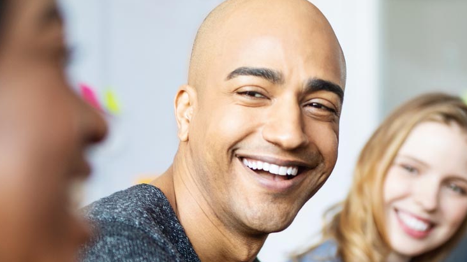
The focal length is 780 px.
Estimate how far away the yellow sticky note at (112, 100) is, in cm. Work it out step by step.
Edge pixels: (107, 89), (115, 115)
Physical size ≈ 9.4 cm
Apparent size = √((115 - 107)² + (115 - 89)²) = 27 px
Distance = focal length · physical size / apparent size = 780 · 9.4 / 27 = 271.6 cm
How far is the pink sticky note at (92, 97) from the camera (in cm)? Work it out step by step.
Edge pixels: (79, 85), (102, 109)
Physical size ≈ 11.1 cm
Apparent size = √((102 - 79)² + (109 - 85)²) = 33 px
Distance = focal length · physical size / apparent size = 780 · 11.1 / 33 = 262.4 cm
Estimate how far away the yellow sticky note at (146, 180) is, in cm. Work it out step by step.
Edge pixels: (136, 179), (157, 177)
Physical size ≈ 7.7 cm
Apparent size = √((157 - 136)² + (179 - 177)²) = 21 px
Distance = focal length · physical size / apparent size = 780 · 7.7 / 21 = 286.0 cm
